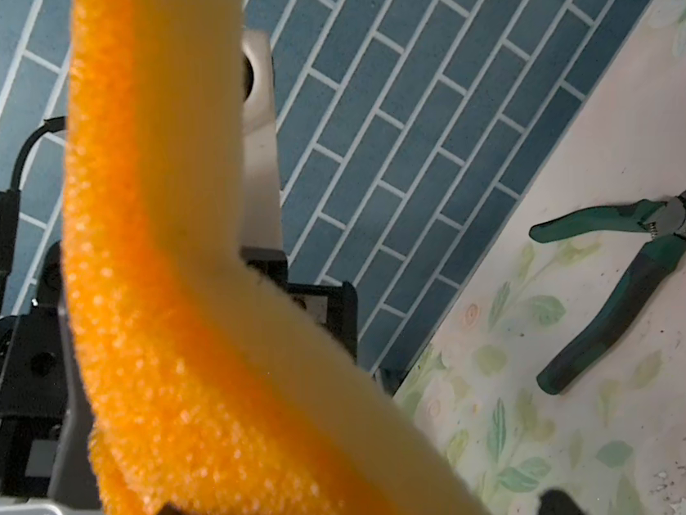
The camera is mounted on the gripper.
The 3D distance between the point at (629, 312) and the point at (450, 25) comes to 31.9 centimetres.
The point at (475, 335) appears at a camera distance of 56.0 centimetres.
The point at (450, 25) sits 54.9 centimetres from the camera.
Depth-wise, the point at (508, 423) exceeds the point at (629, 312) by 8.2 centimetres.
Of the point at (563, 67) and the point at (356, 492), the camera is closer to the point at (356, 492).
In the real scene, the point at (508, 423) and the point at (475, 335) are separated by 11.0 centimetres, point to point.
